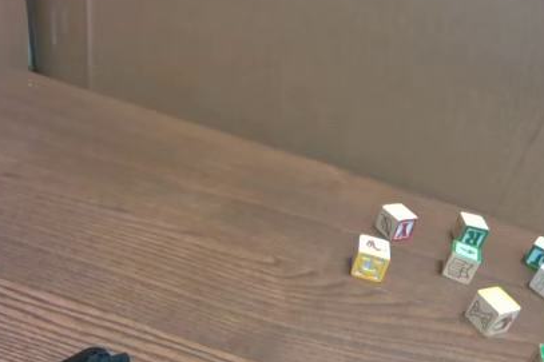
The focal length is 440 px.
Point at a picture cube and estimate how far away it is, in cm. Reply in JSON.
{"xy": [373, 247], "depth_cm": 40.7}
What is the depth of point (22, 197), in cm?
38.6
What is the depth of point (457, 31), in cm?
52.1
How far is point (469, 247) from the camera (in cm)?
45.3
